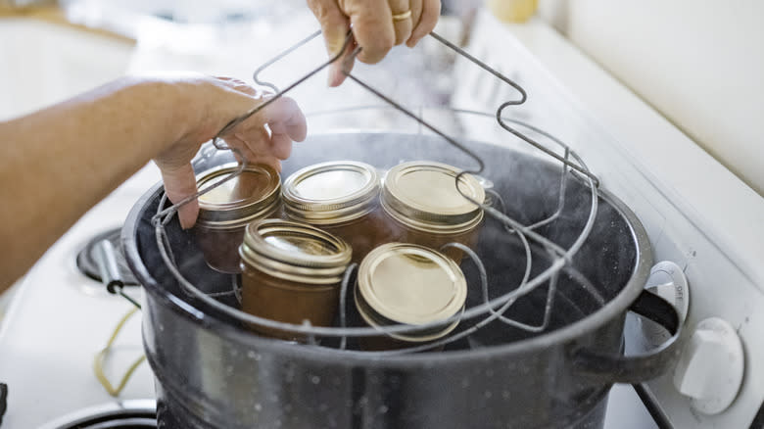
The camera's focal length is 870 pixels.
<question>Could you tell me the width of the glass mason jar at pixel column 291, row 274? Roughly is fine. Write numbers in words.</question>
<answer>eight centimetres</answer>
<question>From the camera, how far is the pot rim? Roughly is fine. Write numbers in words.</question>
<answer>fifty-one centimetres</answer>
<question>how far away is the silver metal lid at pixel column 295, row 252 from the camera in this shot
Roughly is fine. Write numbers in words.</question>
<answer>sixty-one centimetres</answer>
